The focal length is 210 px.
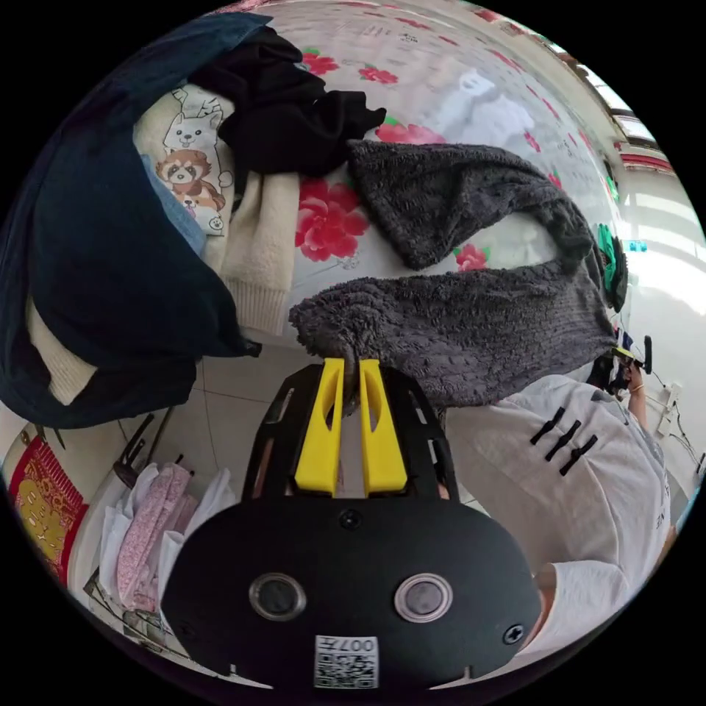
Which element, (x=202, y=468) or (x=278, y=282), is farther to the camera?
(x=202, y=468)

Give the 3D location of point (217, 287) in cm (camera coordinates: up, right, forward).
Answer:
(7.1, -13.5, 16.8)

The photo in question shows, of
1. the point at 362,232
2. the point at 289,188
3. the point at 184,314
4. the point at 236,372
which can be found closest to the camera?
the point at 184,314

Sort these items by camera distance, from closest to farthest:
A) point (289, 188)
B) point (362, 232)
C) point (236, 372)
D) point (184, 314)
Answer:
point (184, 314)
point (289, 188)
point (362, 232)
point (236, 372)

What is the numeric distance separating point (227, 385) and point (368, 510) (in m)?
1.287

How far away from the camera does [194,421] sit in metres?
1.082

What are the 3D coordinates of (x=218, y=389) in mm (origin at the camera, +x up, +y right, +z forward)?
(-178, -824, 1070)

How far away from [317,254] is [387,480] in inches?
11.37

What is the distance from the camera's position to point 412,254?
0.839 feet

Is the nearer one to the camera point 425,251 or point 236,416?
point 425,251

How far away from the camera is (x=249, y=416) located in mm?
1165

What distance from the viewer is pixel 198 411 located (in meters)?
1.072

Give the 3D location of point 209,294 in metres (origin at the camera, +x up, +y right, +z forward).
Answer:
(0.063, -0.141, 0.165)

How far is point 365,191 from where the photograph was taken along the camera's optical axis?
232mm

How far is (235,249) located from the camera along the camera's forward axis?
22.1 cm

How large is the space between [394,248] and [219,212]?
24.8 centimetres

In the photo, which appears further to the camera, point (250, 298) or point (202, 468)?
point (202, 468)

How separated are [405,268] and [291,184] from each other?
20.9cm

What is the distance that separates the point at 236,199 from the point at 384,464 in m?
0.330

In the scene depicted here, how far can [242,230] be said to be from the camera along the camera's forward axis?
216mm

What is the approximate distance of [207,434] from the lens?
1.126 m

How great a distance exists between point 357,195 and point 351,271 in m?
0.122

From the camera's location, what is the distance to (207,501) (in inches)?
22.33
